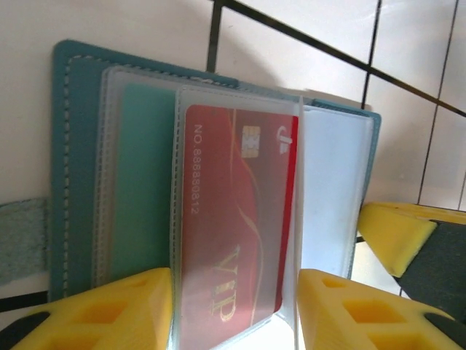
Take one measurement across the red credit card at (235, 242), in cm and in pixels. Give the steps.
Real size ≈ 7.7 cm
Edges: (231, 336), (242, 110)
Apparent size = √((242 - 231)² + (336 - 110)²) = 226 px
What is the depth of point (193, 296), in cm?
8.7
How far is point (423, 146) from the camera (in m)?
0.214
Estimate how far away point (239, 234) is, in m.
0.094
